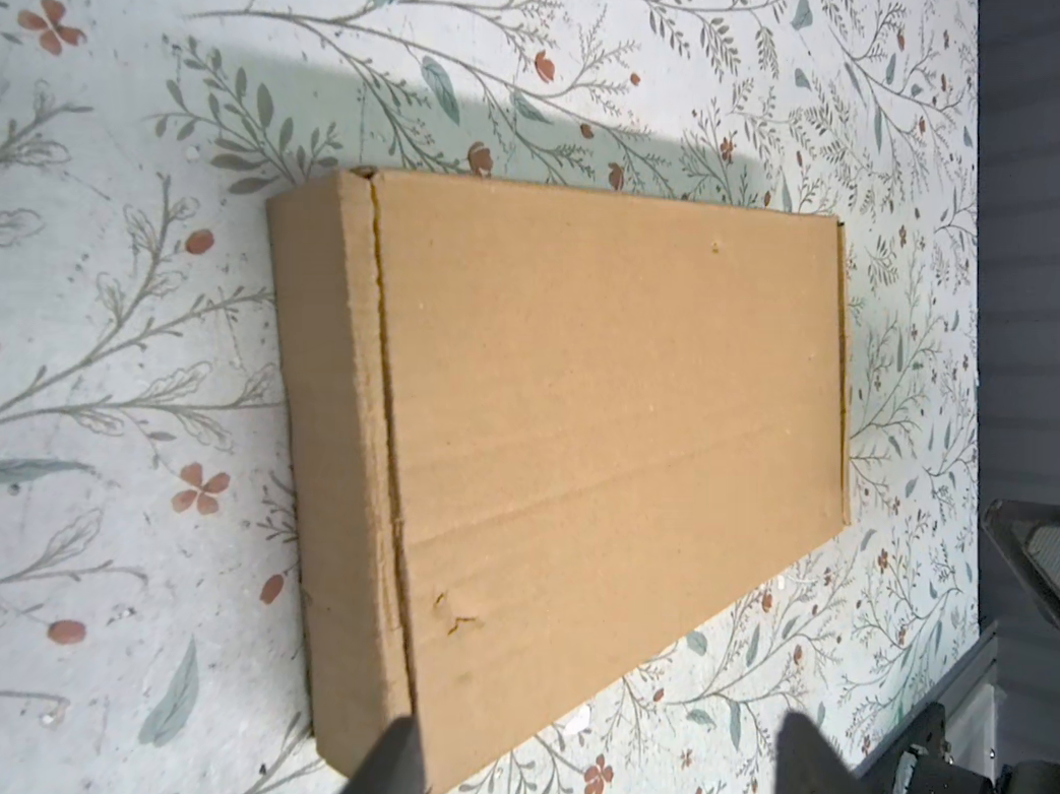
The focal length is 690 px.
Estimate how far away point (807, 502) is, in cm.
34.9
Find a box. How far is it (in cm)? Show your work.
Pixel: (565, 367)
Endpoints: (552, 187), (595, 692)
Apparent size = sqrt((595 - 552)**2 + (692 - 187)**2) = 507 px
Real size ~ 15.9 cm
Distance = focal length * real size / apparent size = 690 * 15.9 / 507 = 21.6 cm
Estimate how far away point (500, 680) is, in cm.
20.6
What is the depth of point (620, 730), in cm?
32.2
